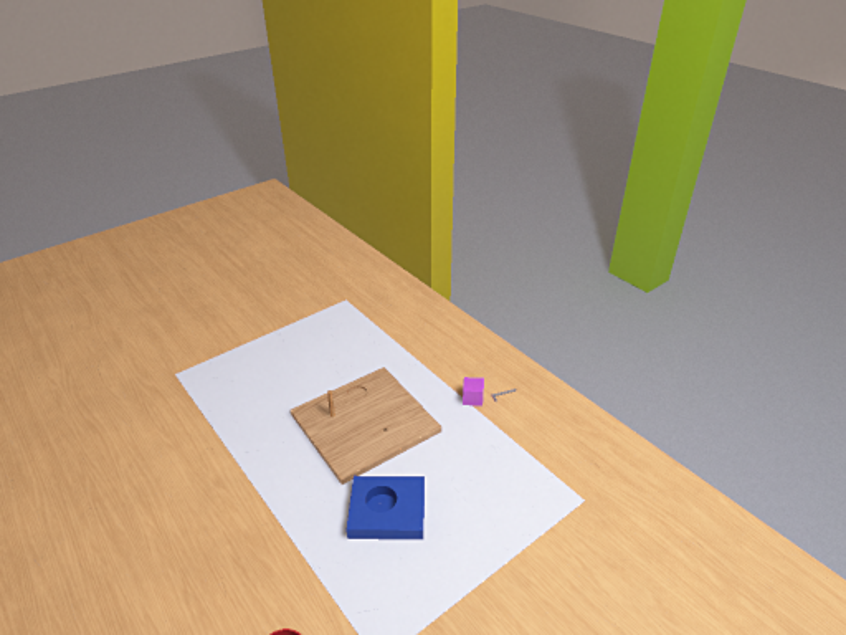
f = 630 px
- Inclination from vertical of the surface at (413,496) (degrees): 90
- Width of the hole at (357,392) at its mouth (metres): 0.03
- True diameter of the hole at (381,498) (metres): 0.04
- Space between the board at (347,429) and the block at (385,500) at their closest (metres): 0.01
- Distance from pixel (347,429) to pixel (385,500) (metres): 0.13
